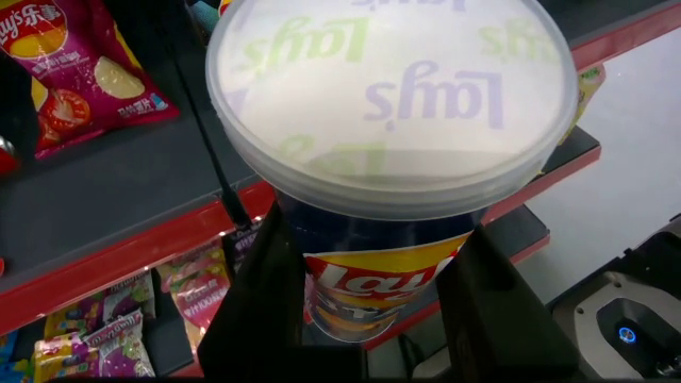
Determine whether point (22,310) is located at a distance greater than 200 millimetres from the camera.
yes
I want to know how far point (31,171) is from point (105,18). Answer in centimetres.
20.3 centimetres or so.
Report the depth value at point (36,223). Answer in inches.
The camera is 13.9 inches from point (36,223).
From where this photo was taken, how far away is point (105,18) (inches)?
I'd say 16.4 inches.
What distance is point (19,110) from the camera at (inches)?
I'd estimate 17.9 inches.
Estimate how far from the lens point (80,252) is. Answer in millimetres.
324 millimetres.
